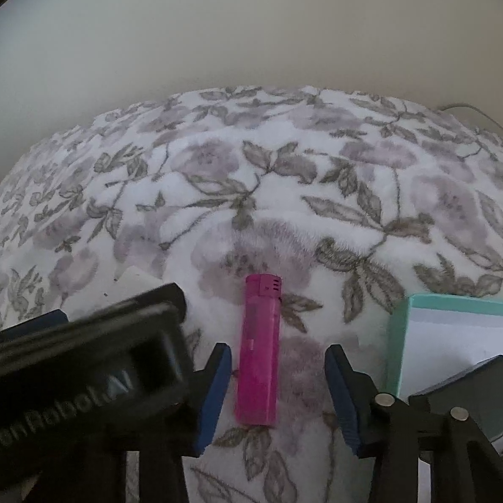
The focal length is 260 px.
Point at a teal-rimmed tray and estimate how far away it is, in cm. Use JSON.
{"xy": [398, 339], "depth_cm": 11.0}
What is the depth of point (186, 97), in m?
0.301
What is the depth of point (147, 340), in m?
0.047
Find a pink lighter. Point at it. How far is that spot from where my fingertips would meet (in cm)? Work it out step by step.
Where the fingertips would meet: pixel (277, 353), depth ≈ 12.9 cm
Pink lighter: pixel (259, 349), depth ≈ 12.8 cm
Forward = object depth - fingertip depth = 12.8 - 12.9 = -0.1 cm
Right of the fingertips ≈ -0.9 cm
Down from the fingertips ≈ -0.2 cm
Straight-line distance = √(forward² + right² + down²) = √((-0.1)² + (-0.9)² + (-0.2)²) = 0.9 cm
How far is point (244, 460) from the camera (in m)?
0.110
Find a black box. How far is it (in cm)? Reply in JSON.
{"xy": [478, 396], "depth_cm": 8.4}
